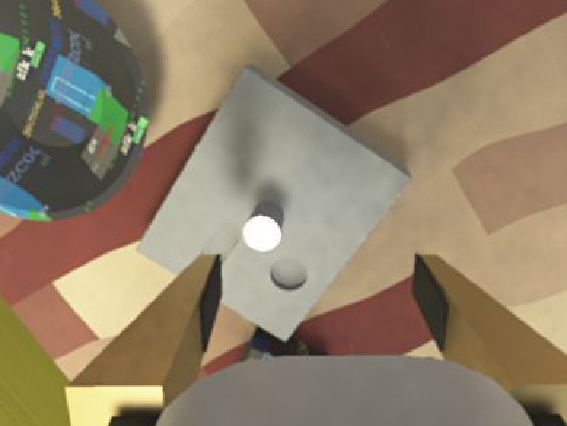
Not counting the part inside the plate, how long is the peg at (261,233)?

20 mm

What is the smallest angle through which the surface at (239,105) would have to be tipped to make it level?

0 degrees

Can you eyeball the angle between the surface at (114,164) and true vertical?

51 degrees

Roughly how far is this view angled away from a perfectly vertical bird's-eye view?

22 degrees

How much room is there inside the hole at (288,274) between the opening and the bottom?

5 mm

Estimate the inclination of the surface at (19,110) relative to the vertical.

90 degrees

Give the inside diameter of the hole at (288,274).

18 mm

